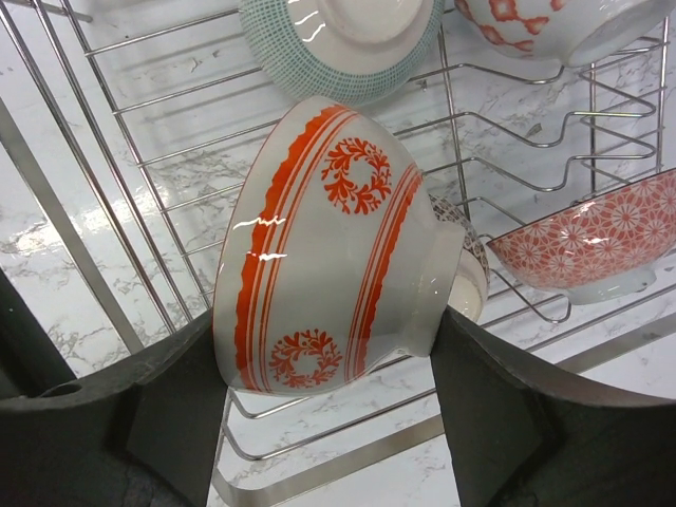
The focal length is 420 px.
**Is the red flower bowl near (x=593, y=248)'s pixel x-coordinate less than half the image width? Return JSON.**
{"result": "no"}

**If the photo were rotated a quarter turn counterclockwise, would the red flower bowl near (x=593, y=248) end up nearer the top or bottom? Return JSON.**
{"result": "top"}

